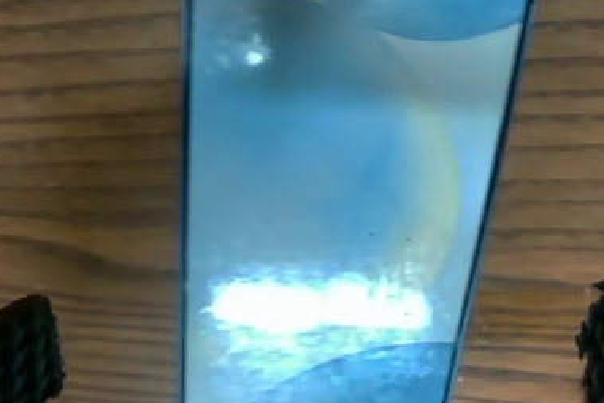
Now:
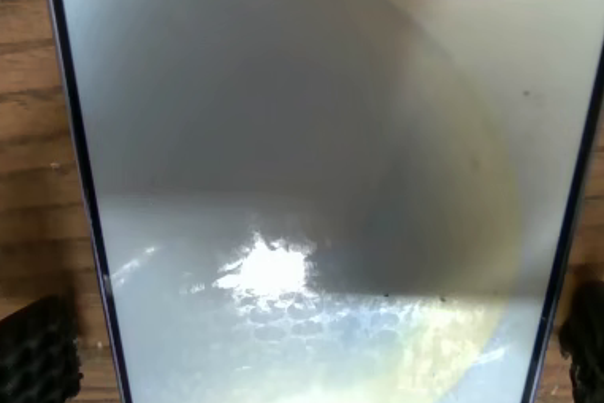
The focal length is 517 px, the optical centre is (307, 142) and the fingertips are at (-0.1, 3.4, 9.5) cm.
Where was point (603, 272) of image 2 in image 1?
[518, 236]
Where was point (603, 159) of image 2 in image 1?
[516, 155]
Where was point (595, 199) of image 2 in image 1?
[510, 182]
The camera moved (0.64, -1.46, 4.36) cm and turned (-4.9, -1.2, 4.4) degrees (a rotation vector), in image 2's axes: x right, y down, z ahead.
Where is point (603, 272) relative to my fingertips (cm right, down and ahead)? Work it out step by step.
Same point in image 1: (518, 236)
Lens distortion: small
Corrected for the turn = (518, 236) rotated by (4.9, 1.2, -4.4) degrees = (533, 175)
Shift in y = 175 - 272 = -97 px
Pixels from centre = 175 - 142 = 33 px
Depth = (focal length · move down - pixels from centre · move ahead) / shift = (517 · (-1.46) - 33 · 4.36) / (-97) = (-754.82 - 143.88) / (-97) = -898.7 / (-97) = 9.3 cm
Right of the camera = (x - centre x) · depth / focal length = (603 - 307) · 9.3 / 517 = 5.3 cm
Down from the camera = (y - centre y) · depth / focal length = (272 - 142) · 9.3 / 517 = 2.3 cm
Offset = (right, down, depth) - fingertips = (5.3, 2.3, 9.3) - (-0.1, 3.4, 9.5) = (5.4, -1.1, -0.2) cm
If I closed now, would that point be between the fingertips? no
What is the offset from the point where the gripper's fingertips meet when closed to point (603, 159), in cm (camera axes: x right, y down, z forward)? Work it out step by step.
Same point in image 1: (516, 155)
Lens distortion: small
Corrected for the turn = (516, 155) rotated by (4.9, 1.2, -4.4) degrees = (528, 94)
Shift in x = 528 - 603 = -75 px
Pixels from centre = 528 - 307 = 221 px
Depth = (focal length · move right - pixels from centre · move ahead) / shift = (517 · 0.64 - 221 · 4.36) / (-75) = (330.88 - 963.56) / (-75) = -632.68 / (-75) = 8.4 cm
Right of the camera = (x - centre x) · depth / focal length = (603 - 307) · 8.4 / 517 = 4.8 cm
Down from the camera = (y - centre y) · depth / focal length = (159 - 142) · 8.4 / 517 = 0.3 cm
Offset = (right, down, depth) - fingertips = (4.8, 0.3, 8.4) - (-0.1, 3.4, 9.5) = (4.9, -3.1, -1.1) cm
If I closed now, would that point be between the fingertips? no
